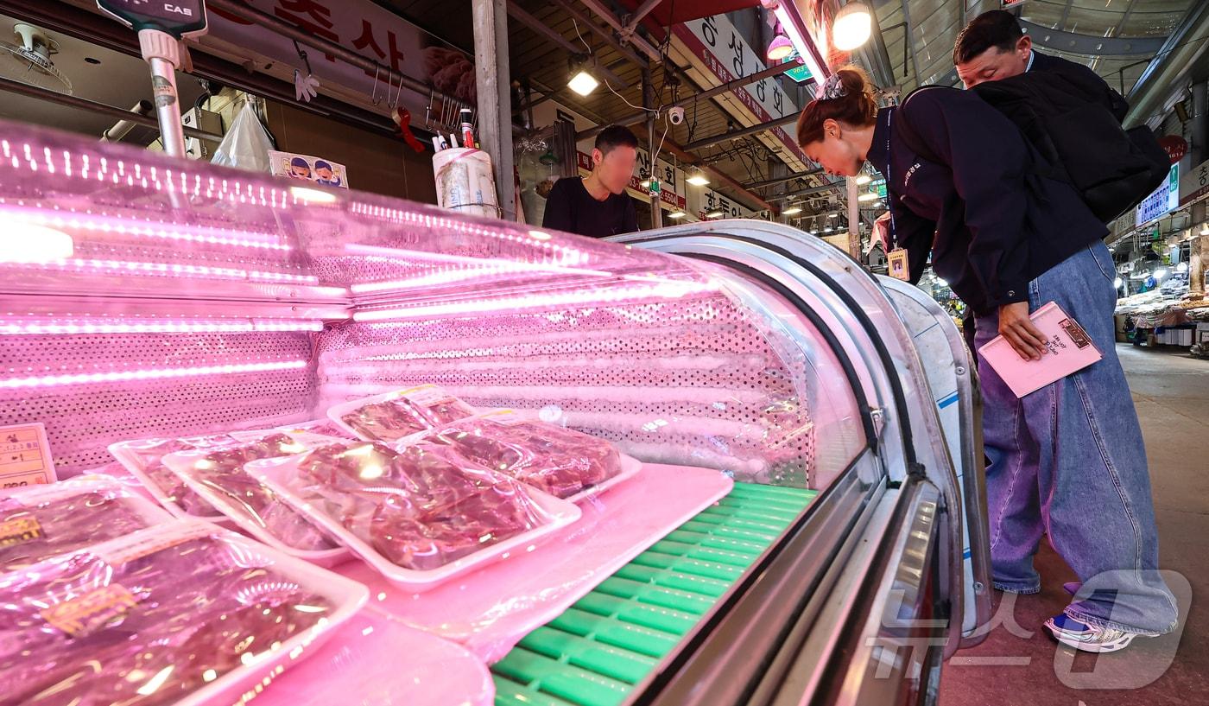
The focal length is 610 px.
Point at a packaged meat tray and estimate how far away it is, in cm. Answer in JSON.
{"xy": [414, 508], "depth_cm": 41.9}
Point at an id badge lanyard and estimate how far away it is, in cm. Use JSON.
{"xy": [895, 251], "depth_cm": 129.5}
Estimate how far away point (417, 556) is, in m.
0.380
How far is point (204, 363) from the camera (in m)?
0.715
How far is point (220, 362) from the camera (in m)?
0.733
